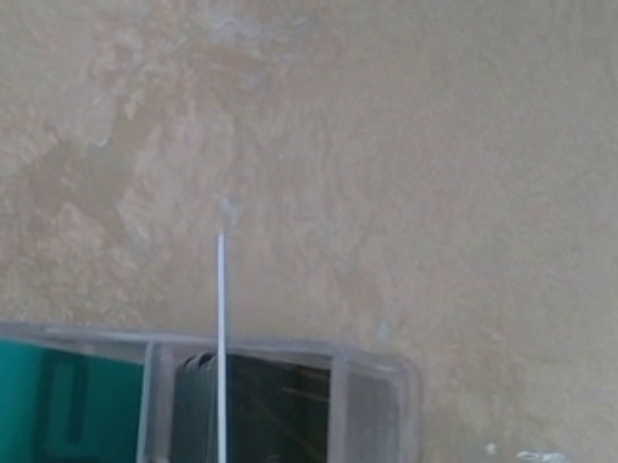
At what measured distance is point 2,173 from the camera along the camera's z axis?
0.685 feet

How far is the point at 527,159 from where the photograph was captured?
0.199 m

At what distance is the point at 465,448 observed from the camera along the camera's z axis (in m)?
0.181

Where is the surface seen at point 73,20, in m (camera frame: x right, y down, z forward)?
(-0.071, -0.064, 0.221)

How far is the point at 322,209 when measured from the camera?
0.199 m

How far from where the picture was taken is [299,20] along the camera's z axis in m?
0.215

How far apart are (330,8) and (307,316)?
88 millimetres

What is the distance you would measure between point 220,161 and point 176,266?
32mm

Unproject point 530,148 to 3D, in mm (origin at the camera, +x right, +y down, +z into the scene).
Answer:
(56, -21, 200)

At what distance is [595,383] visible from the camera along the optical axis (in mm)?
184

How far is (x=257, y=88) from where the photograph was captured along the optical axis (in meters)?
0.210

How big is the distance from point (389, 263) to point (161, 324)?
0.061 meters

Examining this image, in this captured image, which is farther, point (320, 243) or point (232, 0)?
point (232, 0)

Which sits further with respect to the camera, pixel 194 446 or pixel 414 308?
pixel 414 308

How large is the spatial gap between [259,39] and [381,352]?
0.094 metres

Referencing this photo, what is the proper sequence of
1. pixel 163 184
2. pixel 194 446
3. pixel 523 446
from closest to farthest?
pixel 194 446, pixel 523 446, pixel 163 184

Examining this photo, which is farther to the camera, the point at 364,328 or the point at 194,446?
the point at 364,328

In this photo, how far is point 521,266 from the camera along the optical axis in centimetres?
19.2

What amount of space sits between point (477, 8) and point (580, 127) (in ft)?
0.140

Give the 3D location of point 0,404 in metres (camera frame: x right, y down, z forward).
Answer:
(-0.055, 0.031, 0.127)

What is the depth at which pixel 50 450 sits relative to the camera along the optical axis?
0.133 metres

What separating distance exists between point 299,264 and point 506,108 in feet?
0.222

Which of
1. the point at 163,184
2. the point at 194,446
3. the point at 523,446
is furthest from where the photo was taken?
the point at 163,184
